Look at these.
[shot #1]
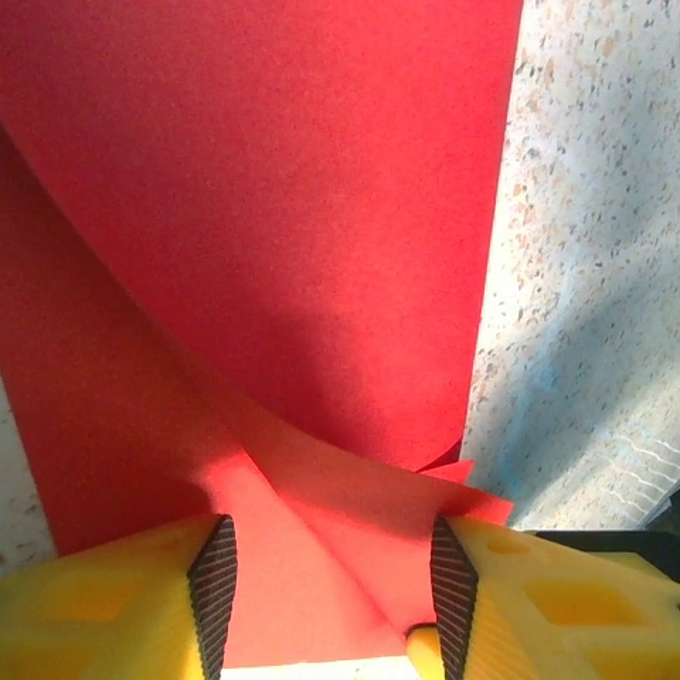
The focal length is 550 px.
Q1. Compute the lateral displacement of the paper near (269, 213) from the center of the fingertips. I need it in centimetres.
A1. 1 to the left

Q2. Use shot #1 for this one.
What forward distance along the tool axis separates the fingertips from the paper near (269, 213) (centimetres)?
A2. 1

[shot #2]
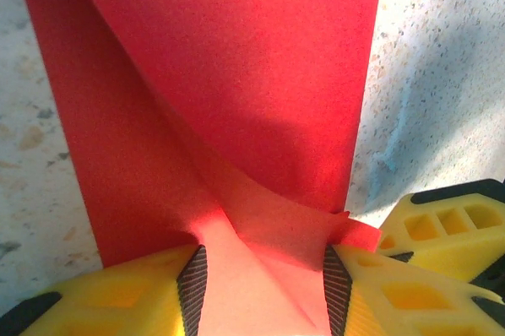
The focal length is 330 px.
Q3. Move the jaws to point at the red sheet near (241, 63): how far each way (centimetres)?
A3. 1 to the left and 5 up

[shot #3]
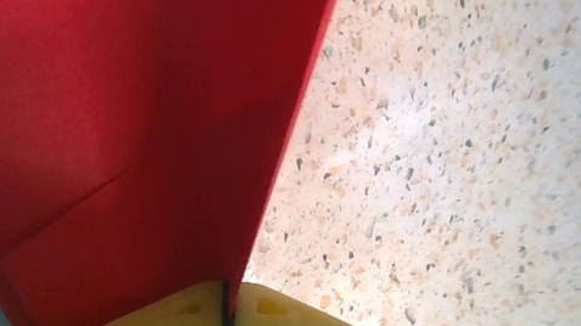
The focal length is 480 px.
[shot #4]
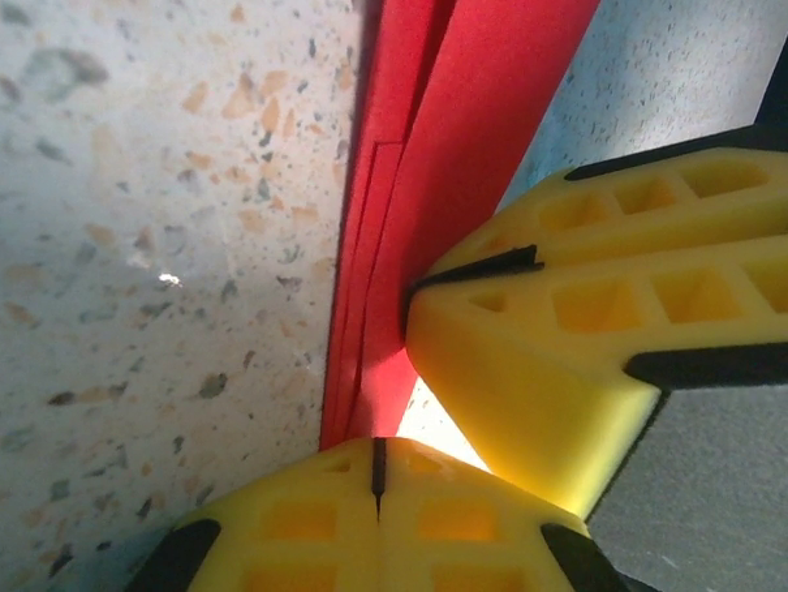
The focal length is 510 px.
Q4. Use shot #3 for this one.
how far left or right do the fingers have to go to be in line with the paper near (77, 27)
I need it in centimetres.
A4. 3 to the left

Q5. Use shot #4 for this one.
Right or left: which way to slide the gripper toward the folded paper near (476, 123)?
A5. right

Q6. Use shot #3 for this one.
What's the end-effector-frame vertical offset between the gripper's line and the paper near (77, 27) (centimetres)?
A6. 5 up

